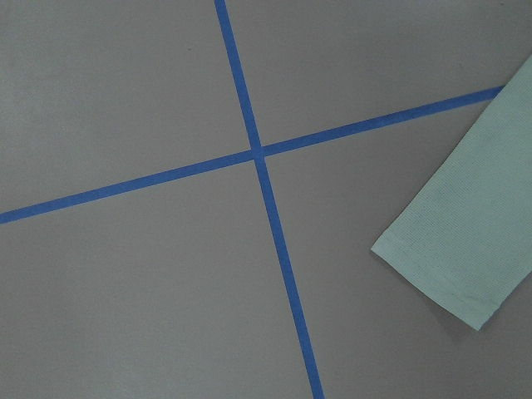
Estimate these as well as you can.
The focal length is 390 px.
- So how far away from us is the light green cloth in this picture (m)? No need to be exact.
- 0.35 metres
